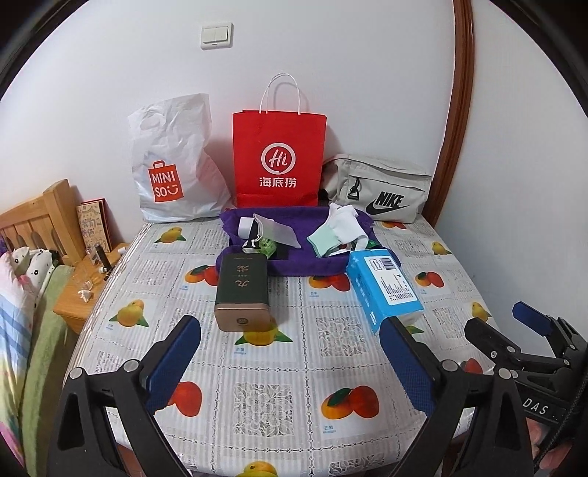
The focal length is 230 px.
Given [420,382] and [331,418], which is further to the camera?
[331,418]

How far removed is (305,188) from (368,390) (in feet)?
1.620

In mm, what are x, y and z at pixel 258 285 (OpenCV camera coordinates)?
(-47, 46, 338)

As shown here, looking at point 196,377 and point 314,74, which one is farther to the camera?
point 314,74

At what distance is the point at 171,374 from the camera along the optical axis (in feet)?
0.249

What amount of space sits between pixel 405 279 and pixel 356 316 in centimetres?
11.4

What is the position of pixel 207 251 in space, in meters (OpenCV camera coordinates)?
(-0.185, -0.009, 0.479)

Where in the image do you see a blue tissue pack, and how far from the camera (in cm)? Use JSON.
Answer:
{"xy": [386, 286], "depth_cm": 35.8}

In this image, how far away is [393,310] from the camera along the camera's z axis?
1.053 feet

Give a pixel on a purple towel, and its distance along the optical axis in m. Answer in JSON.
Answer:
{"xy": [294, 224], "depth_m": 0.579}

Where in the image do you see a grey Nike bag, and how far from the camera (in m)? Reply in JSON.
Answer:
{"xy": [379, 191], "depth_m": 0.580}

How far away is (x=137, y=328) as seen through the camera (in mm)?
311

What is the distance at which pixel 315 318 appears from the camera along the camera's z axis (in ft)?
1.226

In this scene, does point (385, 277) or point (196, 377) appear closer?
point (196, 377)

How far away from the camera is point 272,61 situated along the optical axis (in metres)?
0.453

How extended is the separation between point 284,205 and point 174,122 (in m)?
0.362

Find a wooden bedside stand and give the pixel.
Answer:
(70, 298)

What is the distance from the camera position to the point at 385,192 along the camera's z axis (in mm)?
582

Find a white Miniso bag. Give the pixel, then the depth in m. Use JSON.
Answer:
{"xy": [173, 165], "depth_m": 0.429}

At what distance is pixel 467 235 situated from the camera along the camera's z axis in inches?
24.08

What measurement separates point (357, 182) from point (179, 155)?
0.460 m

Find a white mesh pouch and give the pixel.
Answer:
(276,229)

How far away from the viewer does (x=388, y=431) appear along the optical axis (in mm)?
219
